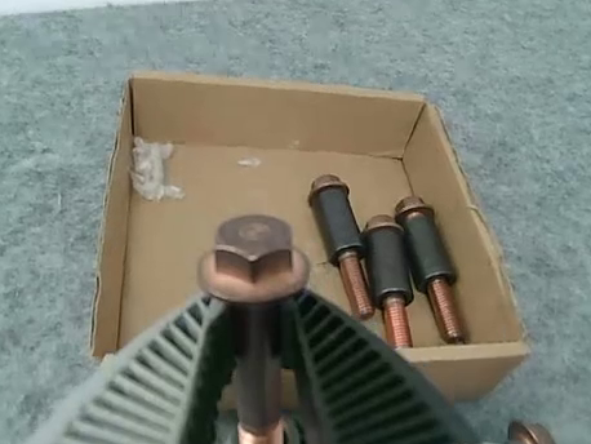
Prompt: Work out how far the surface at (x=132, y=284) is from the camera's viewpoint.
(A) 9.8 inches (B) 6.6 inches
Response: A

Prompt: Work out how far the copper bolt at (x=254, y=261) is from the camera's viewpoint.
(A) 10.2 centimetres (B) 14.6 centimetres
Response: A

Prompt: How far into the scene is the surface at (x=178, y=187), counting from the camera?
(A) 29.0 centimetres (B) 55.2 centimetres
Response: A

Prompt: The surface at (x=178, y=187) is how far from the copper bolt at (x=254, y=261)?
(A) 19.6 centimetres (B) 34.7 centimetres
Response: A

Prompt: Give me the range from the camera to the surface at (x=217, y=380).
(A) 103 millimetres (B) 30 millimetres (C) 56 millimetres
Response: A

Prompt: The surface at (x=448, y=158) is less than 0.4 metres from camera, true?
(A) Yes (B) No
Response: A

